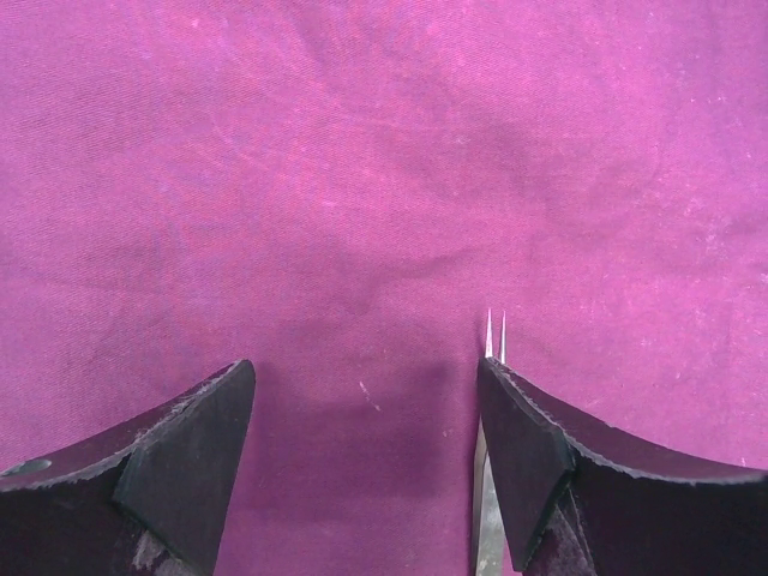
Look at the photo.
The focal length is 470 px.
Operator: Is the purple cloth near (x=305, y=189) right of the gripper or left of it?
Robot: left
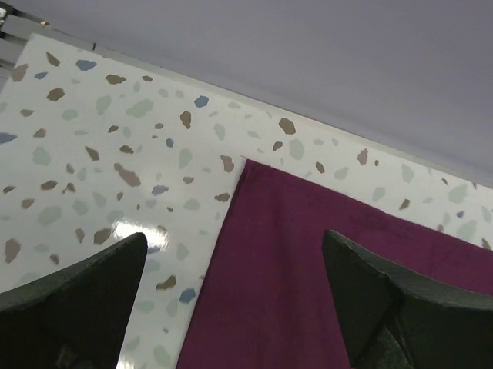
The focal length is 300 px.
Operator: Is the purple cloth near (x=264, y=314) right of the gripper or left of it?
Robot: right
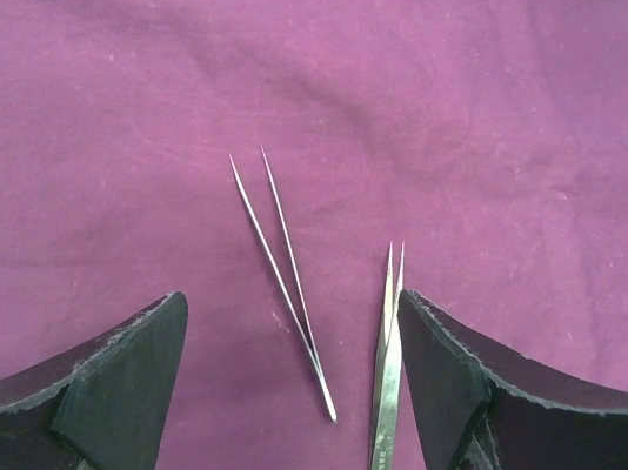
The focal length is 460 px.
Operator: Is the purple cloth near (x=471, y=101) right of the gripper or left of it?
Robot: right
